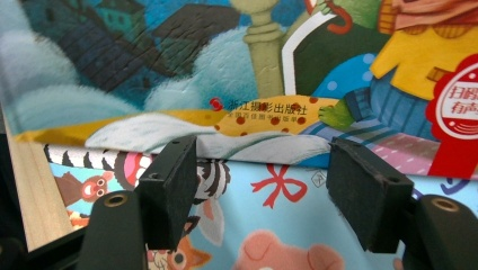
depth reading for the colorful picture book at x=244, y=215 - 10.2 cm
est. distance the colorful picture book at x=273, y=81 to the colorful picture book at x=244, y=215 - 5.7 cm
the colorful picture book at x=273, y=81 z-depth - 10.1 cm
